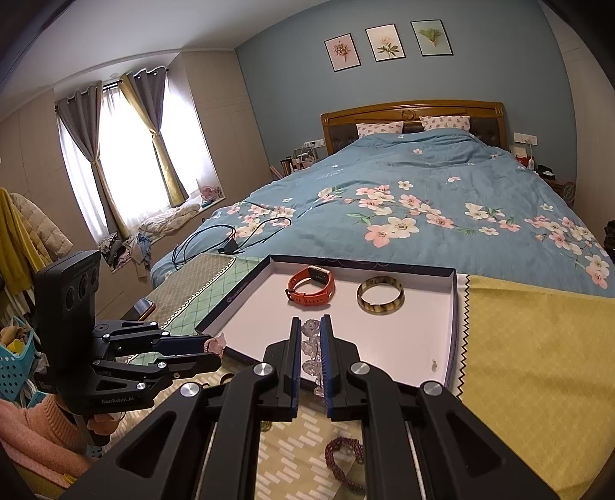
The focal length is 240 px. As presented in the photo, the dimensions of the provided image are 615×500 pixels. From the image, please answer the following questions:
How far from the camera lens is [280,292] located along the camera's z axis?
35.9 centimetres

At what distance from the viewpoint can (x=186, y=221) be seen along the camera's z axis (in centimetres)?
208.9

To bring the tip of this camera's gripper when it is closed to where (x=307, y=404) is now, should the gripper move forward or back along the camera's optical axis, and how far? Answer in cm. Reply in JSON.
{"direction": "forward", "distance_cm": 7.0}

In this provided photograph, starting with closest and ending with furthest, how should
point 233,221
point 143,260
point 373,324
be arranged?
point 373,324
point 233,221
point 143,260

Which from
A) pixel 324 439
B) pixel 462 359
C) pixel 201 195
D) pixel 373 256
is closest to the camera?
pixel 324 439

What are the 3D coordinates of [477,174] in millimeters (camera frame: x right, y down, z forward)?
(802, -437, 852)

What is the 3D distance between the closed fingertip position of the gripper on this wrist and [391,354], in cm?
13.7

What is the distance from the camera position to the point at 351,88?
1.808 meters

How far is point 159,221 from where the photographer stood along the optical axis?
1915mm

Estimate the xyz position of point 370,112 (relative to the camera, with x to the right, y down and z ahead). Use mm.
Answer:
(578, -1441, 1812)

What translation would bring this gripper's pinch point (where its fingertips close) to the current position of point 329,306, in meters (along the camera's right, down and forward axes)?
(0.026, 0.016, 0.180)

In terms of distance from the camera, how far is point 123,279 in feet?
5.197

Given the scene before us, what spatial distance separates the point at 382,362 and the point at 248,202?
1172mm

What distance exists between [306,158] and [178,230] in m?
1.576

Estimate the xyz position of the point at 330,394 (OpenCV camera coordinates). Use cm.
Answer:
(0.7, 4.3, 7.1)

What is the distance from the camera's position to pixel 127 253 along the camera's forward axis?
1637 mm

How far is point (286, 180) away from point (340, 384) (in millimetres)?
1431

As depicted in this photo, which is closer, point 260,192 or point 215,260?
point 215,260

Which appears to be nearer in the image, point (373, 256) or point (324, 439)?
point (324, 439)

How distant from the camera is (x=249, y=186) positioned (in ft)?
8.850

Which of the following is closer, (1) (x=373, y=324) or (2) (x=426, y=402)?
(2) (x=426, y=402)

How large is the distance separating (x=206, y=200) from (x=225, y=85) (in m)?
1.462

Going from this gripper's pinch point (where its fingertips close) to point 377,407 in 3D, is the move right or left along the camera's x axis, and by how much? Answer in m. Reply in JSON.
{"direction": "right", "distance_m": 0.019}

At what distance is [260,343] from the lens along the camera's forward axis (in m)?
0.281

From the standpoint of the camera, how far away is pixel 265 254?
62.4 centimetres

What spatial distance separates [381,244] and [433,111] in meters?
1.847

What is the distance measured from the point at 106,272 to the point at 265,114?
2474mm
